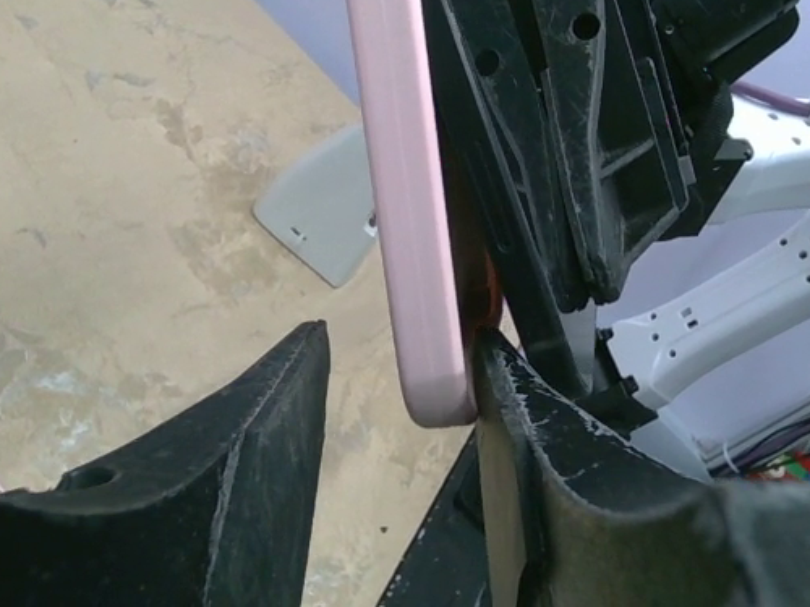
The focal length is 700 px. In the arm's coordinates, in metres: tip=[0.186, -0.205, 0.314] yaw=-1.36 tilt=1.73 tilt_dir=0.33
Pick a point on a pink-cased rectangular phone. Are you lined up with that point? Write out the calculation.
Pink-cased rectangular phone: pixel (399, 68)
Spot straight below the gripper: (399, 338)
Gap right in the picture ≈ -0.036 m
Gap up in the picture ≈ 0.000 m
Picture right, in the arm's axes = (cos(yaw), sin(yaw)) = (cos(-1.36), sin(-1.36)) = (0.209, -0.978)
Picture up, in the arm's axes = (-sin(yaw), cos(yaw)) = (0.978, 0.209)
Move = gap right × picture right + gap up × picture up = -0.036 × (0.209, -0.978) + 0.000 × (0.978, 0.209) = (-0.008, 0.035) m
Target = tip + move = (0.186, -0.205) + (-0.008, 0.035) = (0.178, -0.170) m
Distance to move = √((-0.008)² + 0.035²) = 0.036 m
Lined up (within 0.02 m)? 0.036 ≥ 0.02, so no
